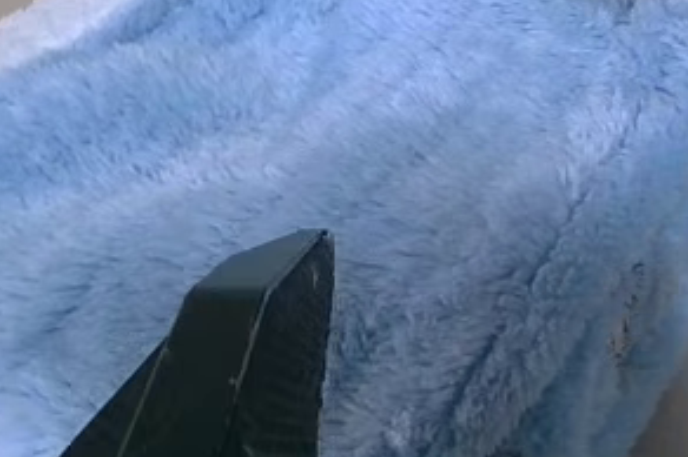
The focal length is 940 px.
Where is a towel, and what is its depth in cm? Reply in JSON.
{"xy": [401, 206], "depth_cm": 13.4}
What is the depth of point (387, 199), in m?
0.137
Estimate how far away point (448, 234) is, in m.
0.126
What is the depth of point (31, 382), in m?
0.118
